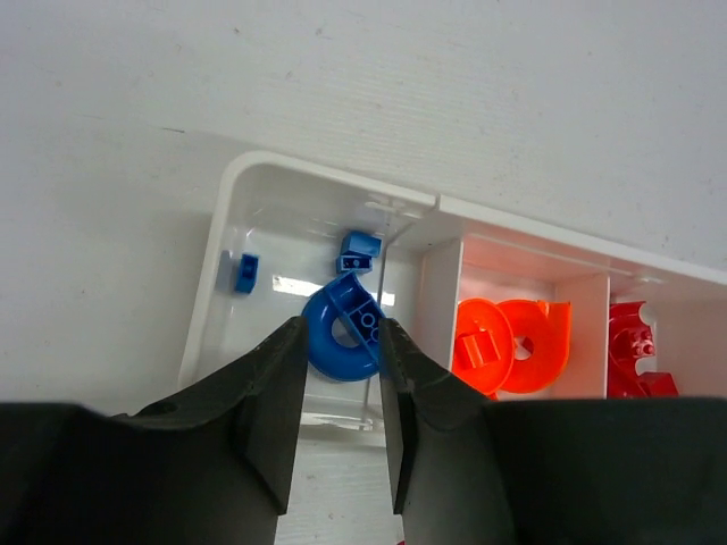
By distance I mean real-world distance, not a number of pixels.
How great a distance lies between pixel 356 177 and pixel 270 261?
0.222ft

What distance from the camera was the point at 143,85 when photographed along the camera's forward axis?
8.33 inches

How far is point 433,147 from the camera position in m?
0.26

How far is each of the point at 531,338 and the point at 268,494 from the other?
6.93 inches

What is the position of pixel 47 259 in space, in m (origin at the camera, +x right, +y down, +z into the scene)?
(-0.137, -0.008, 0.188)

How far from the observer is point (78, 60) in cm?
20.4

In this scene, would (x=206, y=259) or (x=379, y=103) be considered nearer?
(x=206, y=259)

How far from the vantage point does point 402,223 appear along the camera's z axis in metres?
0.20

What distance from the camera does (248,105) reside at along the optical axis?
226 mm

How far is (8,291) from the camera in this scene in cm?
18.3

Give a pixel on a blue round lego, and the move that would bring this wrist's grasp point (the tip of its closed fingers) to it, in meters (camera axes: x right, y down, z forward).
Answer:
(336, 346), offset (-0.008, 0.016, 0.059)

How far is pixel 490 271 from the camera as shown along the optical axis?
9.66 inches

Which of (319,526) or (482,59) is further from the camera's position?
(482,59)

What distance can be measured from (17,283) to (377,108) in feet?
0.63

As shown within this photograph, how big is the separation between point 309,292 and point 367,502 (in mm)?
106

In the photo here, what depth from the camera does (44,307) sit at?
18.6 centimetres

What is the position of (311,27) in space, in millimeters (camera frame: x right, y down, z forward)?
(-30, -139, 244)

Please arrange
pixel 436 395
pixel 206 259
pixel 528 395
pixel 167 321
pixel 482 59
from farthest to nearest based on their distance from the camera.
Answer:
1. pixel 482 59
2. pixel 528 395
3. pixel 167 321
4. pixel 206 259
5. pixel 436 395
